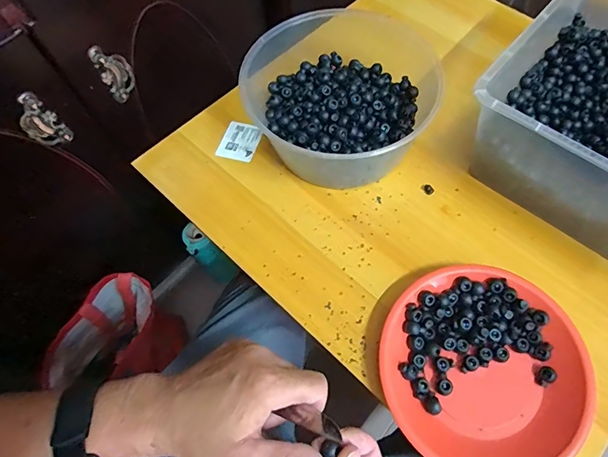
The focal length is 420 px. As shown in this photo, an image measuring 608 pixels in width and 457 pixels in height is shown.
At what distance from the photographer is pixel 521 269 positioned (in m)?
0.451

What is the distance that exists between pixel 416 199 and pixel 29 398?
410mm

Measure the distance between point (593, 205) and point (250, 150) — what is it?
1.334 feet

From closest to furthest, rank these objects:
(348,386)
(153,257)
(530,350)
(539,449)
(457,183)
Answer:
1. (539,449)
2. (530,350)
3. (457,183)
4. (348,386)
5. (153,257)

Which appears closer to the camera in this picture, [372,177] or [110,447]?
[110,447]

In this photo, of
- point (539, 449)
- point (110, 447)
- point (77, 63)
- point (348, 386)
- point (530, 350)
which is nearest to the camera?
point (110, 447)

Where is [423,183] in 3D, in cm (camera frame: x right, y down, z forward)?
(14.8, -5.6, 50.5)

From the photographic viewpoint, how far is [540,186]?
0.435 metres

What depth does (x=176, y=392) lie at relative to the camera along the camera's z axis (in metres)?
0.320

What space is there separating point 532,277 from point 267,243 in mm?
302

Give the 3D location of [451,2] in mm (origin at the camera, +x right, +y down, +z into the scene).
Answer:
(234, -356, 631)

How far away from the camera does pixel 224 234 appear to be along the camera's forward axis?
0.502 m

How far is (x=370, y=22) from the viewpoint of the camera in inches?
22.17

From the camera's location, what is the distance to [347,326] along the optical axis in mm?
441

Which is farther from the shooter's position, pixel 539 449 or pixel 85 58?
pixel 85 58

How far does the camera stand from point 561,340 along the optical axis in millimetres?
391

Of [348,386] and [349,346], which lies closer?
[349,346]

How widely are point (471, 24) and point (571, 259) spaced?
394 mm

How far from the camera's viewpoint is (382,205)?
500 mm

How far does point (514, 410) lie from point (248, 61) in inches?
18.30

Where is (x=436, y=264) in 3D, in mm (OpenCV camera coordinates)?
(150, 40, 460)

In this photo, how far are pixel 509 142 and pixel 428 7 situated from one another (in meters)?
0.319

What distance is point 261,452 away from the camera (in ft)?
0.975
